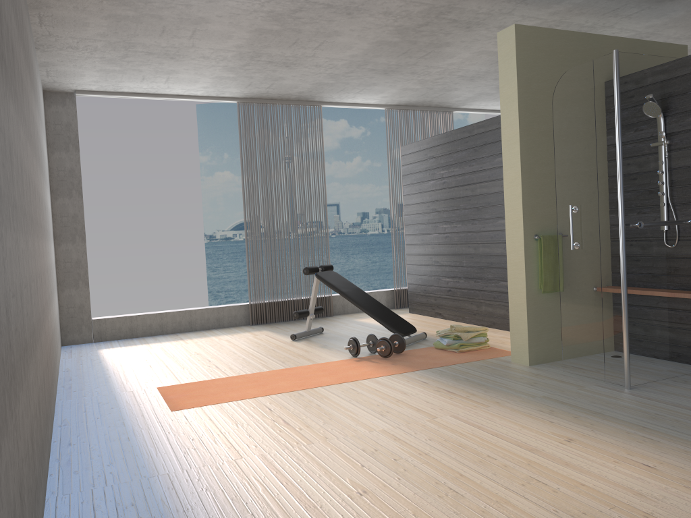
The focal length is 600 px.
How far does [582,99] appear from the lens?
12.7 ft

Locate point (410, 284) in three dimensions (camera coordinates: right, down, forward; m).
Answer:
(0.83, 0.33, 7.66)

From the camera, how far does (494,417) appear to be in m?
3.28

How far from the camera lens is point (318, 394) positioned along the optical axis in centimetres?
396

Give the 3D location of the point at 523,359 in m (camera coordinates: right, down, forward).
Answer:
(1.34, 0.76, 4.49)

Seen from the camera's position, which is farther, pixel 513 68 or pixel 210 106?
pixel 210 106

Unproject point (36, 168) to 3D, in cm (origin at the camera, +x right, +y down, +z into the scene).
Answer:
(-193, -56, 373)

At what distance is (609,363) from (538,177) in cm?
145

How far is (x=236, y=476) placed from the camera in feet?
8.72

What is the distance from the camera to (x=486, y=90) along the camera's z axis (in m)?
7.48

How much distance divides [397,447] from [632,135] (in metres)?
2.38

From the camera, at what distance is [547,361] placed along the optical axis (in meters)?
4.52

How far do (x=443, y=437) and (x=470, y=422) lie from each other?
0.90ft

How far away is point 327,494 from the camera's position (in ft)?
7.94

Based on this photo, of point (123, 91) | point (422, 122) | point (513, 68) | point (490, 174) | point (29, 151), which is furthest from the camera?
point (422, 122)

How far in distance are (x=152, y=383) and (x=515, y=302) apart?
283 cm

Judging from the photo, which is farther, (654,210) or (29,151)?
(654,210)

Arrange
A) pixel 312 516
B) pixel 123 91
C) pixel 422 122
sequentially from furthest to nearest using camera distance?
pixel 422 122, pixel 123 91, pixel 312 516

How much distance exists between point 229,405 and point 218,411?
5.8 inches

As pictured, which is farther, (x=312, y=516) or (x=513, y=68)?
(x=513, y=68)

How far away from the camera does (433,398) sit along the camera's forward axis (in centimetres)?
372

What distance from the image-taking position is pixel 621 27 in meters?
5.34

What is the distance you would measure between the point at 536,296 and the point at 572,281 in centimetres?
46
